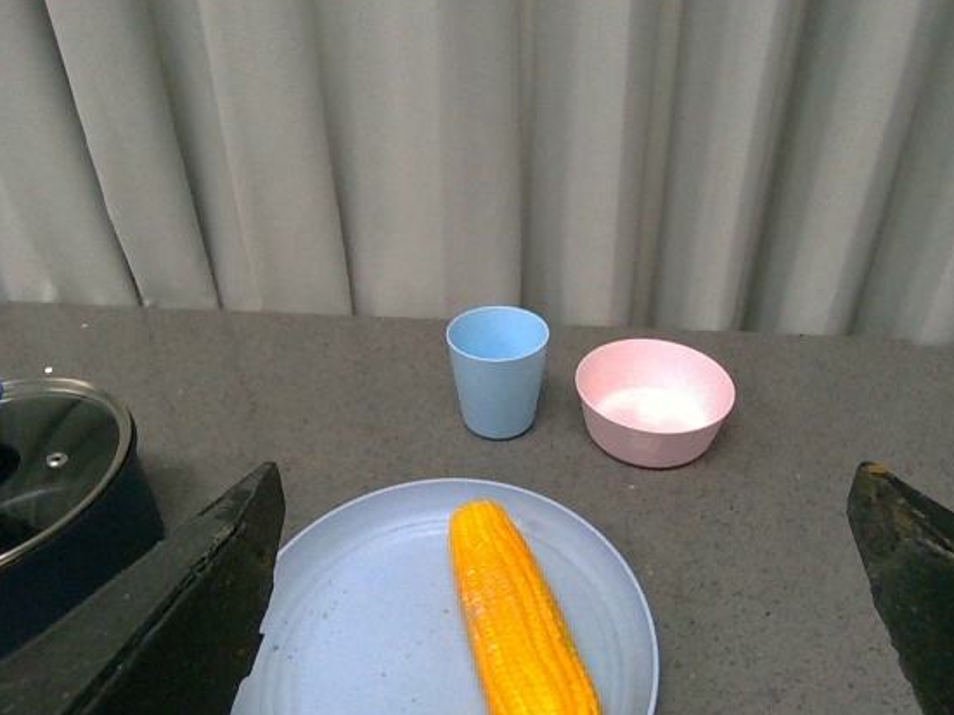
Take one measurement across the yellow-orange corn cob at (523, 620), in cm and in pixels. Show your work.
Actual size ≈ 4.8 cm
Edge pixels: (469, 636), (559, 610)
Apparent size = sqrt((559 - 469)^2 + (636 - 610)^2) = 94 px
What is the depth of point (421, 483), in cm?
45.5
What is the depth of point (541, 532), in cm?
43.6
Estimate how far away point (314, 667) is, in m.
0.37
